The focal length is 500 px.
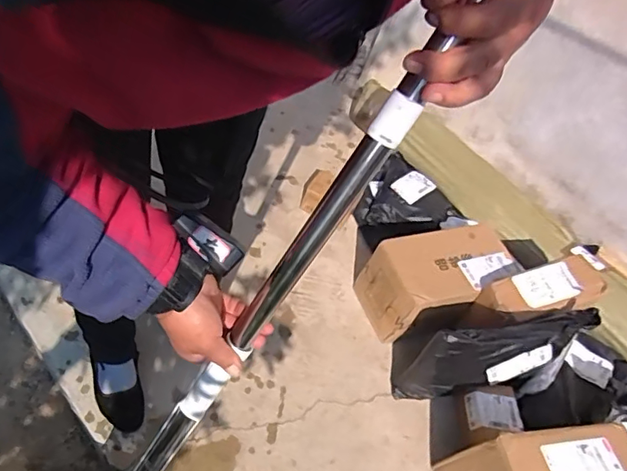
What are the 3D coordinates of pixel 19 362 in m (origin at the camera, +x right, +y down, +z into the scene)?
(-0.691, 0.299, 1.055)

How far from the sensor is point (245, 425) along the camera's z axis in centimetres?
100.0

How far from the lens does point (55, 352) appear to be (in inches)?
37.84

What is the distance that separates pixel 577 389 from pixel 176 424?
93.5 centimetres

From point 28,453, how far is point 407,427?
818 millimetres

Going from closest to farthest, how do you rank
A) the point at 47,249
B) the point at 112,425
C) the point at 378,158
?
the point at 47,249 → the point at 378,158 → the point at 112,425

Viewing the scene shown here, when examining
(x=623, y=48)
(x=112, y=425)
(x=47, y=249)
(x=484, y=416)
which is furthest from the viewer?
(x=623, y=48)

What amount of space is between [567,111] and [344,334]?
747 mm

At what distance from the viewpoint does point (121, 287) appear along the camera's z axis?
1.266ft

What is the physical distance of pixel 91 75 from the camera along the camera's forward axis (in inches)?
9.31

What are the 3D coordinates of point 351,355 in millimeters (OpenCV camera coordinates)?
(79, 280, 1181)

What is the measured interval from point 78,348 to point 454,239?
864mm

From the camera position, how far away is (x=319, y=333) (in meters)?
1.20

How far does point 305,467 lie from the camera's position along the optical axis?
975 mm

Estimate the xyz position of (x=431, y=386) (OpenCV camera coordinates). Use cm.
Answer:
(22.8, 30.9, 105.5)

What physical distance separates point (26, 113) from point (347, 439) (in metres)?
0.95

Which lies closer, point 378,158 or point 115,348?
point 378,158

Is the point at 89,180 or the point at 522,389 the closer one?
the point at 89,180

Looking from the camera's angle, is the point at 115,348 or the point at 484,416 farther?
the point at 484,416

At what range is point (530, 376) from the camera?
1.14 meters

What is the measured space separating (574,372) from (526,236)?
342 mm

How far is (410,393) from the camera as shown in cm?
111.0

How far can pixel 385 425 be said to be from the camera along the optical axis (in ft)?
3.56
